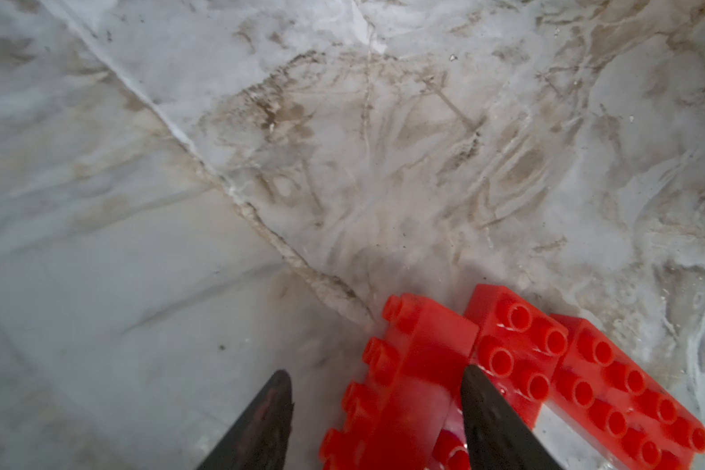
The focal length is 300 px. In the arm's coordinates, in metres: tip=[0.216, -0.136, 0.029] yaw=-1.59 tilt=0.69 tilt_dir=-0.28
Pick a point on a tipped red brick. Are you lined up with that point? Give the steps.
Tipped red brick: at (412, 364)
Spot straight below the gripper: (376, 382)
Offset right in the image ≈ 0.009 m
Offset up in the image ≈ 0.006 m
Image right, in the arm's axes = (cos(yaw), sin(yaw)) = (cos(-1.59), sin(-1.59)) = (-0.019, -1.000)
Image up, in the arm's axes = (-sin(yaw), cos(yaw)) = (1.000, -0.019)
Move = offset right × image right + offset up × image up = 0.009 × (-0.019, -1.000) + 0.006 × (1.000, -0.019) = (0.006, -0.009) m
Target = tip + move = (0.216, -0.136) + (0.006, -0.009) = (0.222, -0.145) m
Length of the move = √(0.006² + (-0.009)²) = 0.011 m
Lined up (within 0.02 m)? 0.011 < 0.02, so yes
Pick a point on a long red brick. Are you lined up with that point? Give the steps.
Long red brick: at (626, 393)
Spot straight below the gripper: (376, 382)
Offset right in the image ≈ 0.097 m
Offset up in the image ≈ -0.010 m
Image right, in the arm's axes = (cos(yaw), sin(yaw)) = (cos(-1.59), sin(-1.59)) = (-0.019, -1.000)
Image up, in the arm's axes = (-sin(yaw), cos(yaw)) = (1.000, -0.019)
Move = offset right × image right + offset up × image up = 0.097 × (-0.019, -1.000) + (-0.010) × (1.000, -0.019) = (-0.012, -0.097) m
Target = tip + move = (0.216, -0.136) + (-0.012, -0.097) = (0.204, -0.233) m
Length of the move = √((-0.012)² + (-0.097)²) = 0.098 m
Lined up (within 0.02 m)? 0.098 ≥ 0.02, so no
